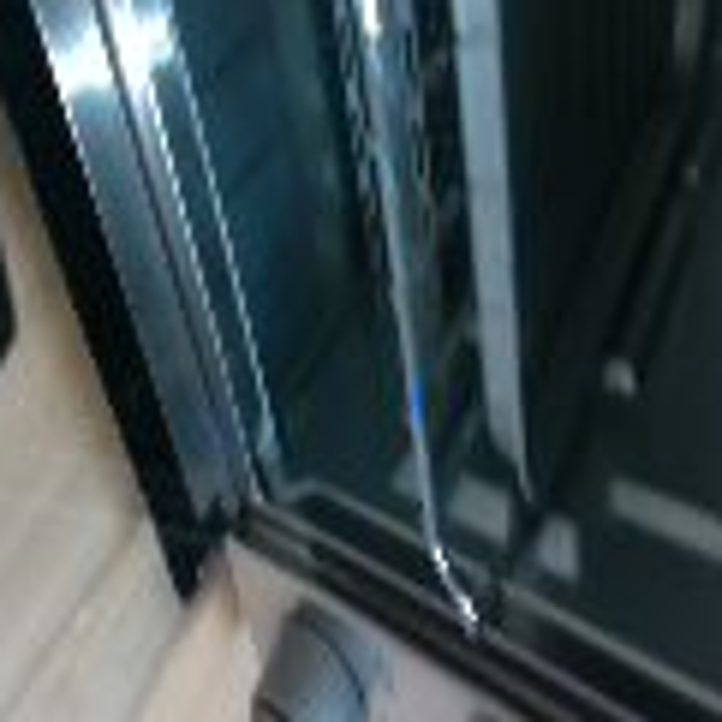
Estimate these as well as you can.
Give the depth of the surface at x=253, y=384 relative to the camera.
roughly 23.2 centimetres
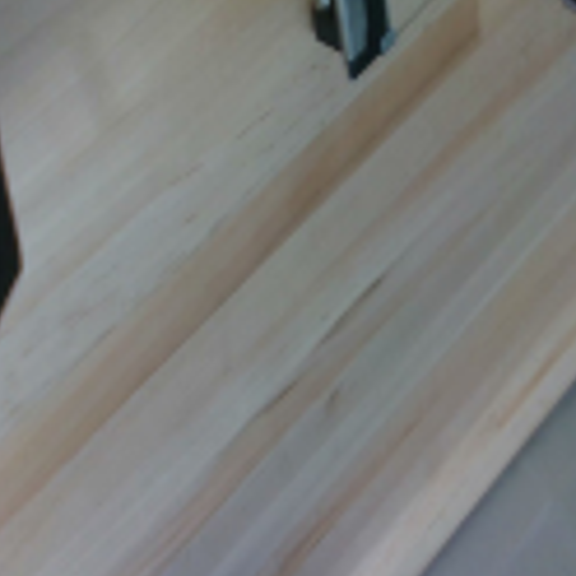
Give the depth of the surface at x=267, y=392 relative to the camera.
roughly 38.9 centimetres
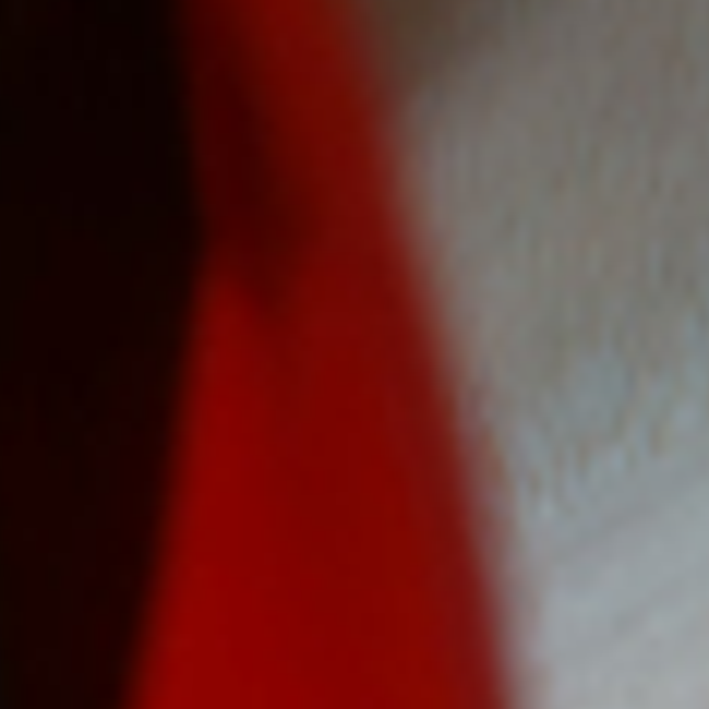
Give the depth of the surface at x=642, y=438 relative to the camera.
roughly 9.2 centimetres
